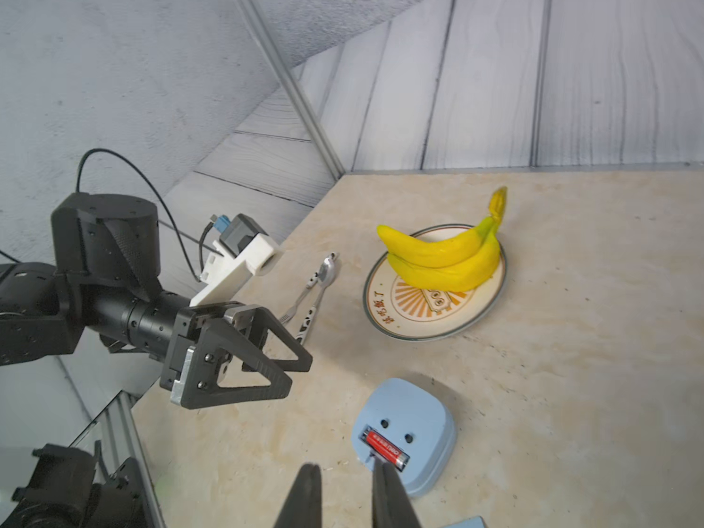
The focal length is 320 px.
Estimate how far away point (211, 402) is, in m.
0.24
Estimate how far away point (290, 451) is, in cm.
39.6
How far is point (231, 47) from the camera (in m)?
0.66
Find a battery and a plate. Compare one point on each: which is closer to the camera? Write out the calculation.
Battery: pixel (370, 437), depth: about 32.2 cm
Plate: pixel (415, 314), depth: about 42.6 cm
Depths: 32.2 < 42.6
Closer: battery
